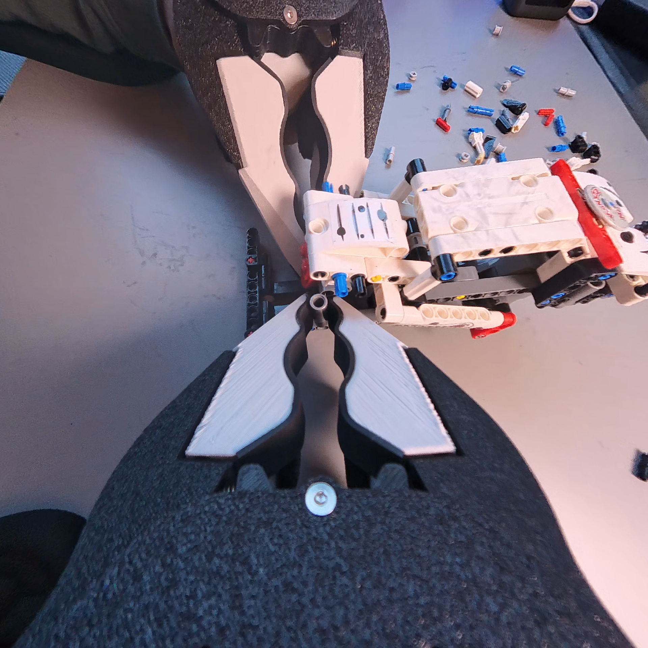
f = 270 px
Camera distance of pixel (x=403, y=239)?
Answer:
10.7 cm
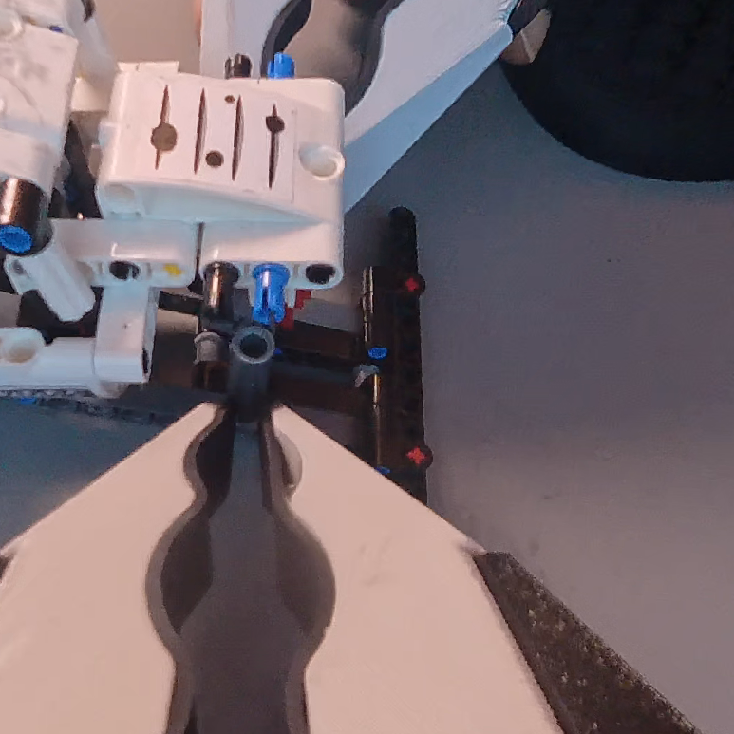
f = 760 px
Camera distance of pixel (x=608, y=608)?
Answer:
18.7 cm
